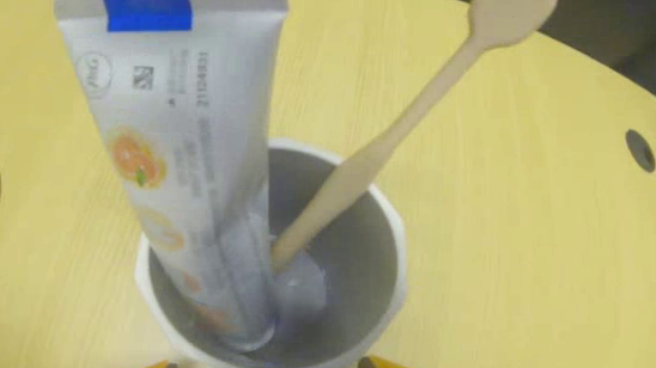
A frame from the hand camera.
Input: Work out how far pixel (6, 31) is from the camera's viewpoint.
Output: roughly 232 mm
Input: Depth estimate for pixel (54, 257), please.
Output: roughly 169 mm
Input: Would you say pixel (29, 116) or pixel (515, 86) is farther from the camera?
Output: pixel (515, 86)
Input: So how far away from us is pixel (484, 112) in this picture?
Output: roughly 282 mm
Input: Which one is deeper in the image, pixel (55, 232) or pixel (518, 51)?
Output: pixel (518, 51)
